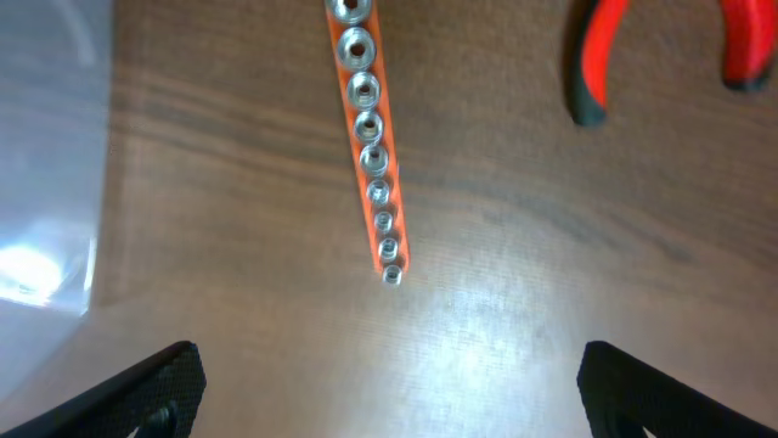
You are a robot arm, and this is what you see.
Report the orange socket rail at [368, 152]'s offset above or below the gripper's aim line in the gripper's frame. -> 3.0 cm up
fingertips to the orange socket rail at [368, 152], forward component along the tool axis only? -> approximately 7.8 cm
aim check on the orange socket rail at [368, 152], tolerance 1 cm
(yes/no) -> no
